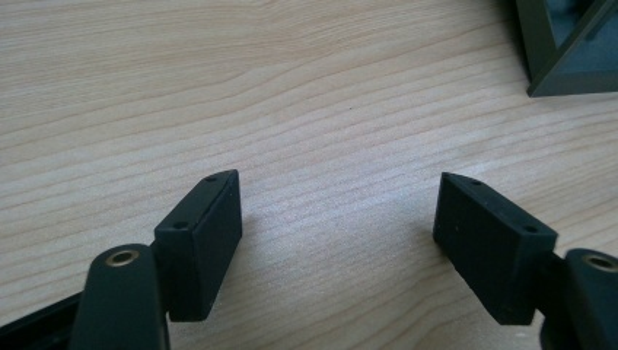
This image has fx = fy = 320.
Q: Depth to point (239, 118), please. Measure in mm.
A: approx. 135 mm
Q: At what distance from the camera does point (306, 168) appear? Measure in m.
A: approx. 0.125 m
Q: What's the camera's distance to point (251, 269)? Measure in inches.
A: approx. 4.2 in
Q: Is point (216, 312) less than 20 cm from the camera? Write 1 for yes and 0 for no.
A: 1
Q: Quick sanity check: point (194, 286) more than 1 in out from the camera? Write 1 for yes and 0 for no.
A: 1
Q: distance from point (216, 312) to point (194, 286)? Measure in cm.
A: approx. 3.9 cm
